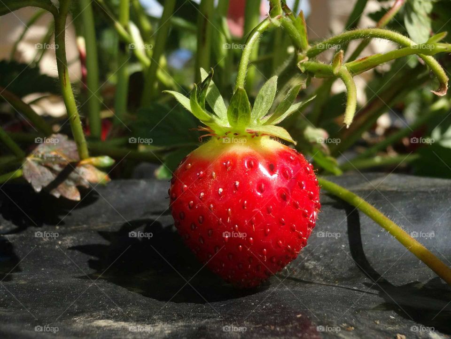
what is distance of the green calyx at pixel (x=241, y=109) to the camera

Roughly 14.6 cm.

depth from camera for the strawberry at pixel (x=244, y=186)

I'd say 14.7 cm.

How far is the surface at (x=337, y=67) from me, looking through this camera?

15.4 cm, roughly.

In terms of depth, which comes first from the camera: the surface at (x=197, y=203) or the surface at (x=344, y=239)?

The surface at (x=197, y=203) sits closer.

In this picture, how far from the camera is the surface at (x=283, y=247)?

That's 15.1 cm.

How much distance lies between the strawberry at pixel (x=244, y=186) and the surface at (x=283, y=247), point to point?

1.5 cm

